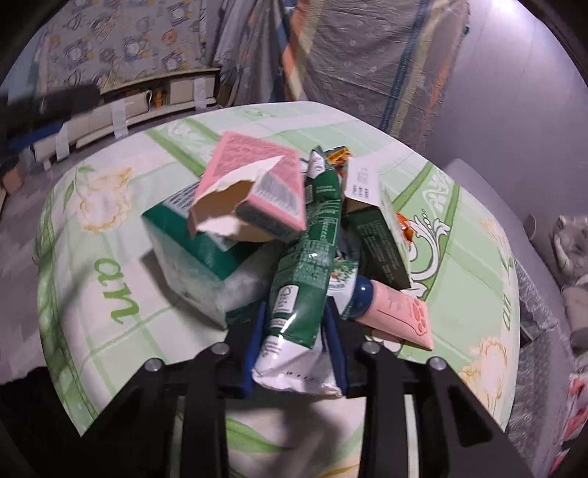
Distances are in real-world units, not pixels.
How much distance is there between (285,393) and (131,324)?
109 millimetres

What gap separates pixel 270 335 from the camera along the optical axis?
0.089 meters

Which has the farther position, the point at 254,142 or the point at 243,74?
the point at 243,74

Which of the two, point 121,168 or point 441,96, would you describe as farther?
point 441,96

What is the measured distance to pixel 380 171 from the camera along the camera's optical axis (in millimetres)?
347

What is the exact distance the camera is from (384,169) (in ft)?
1.168

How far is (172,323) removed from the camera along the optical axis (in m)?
0.127

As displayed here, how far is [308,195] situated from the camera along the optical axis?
0.140 metres

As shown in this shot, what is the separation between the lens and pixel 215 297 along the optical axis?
0.112 metres

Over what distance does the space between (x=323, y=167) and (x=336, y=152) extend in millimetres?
127

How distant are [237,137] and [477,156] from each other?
185.1 centimetres

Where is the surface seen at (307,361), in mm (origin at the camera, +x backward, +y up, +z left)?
(-89, -48, -6)

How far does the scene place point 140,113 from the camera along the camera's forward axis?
4.546 ft

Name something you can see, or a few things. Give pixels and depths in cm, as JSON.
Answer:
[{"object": "blue cap", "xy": [362, 296], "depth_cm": 14.9}, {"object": "green tissue pack", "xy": [198, 253], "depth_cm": 10.6}, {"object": "green floral cloth", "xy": [110, 294], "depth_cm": 12.1}, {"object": "torn pink box", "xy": [253, 188], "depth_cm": 10.7}, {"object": "green carton", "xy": [378, 228], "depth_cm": 14.1}]

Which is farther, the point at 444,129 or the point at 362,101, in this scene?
the point at 444,129

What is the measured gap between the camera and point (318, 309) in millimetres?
98

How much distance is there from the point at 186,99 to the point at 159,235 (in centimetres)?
234.9

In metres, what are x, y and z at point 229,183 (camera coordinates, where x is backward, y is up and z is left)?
(-0.110, 0.034, 0.033)
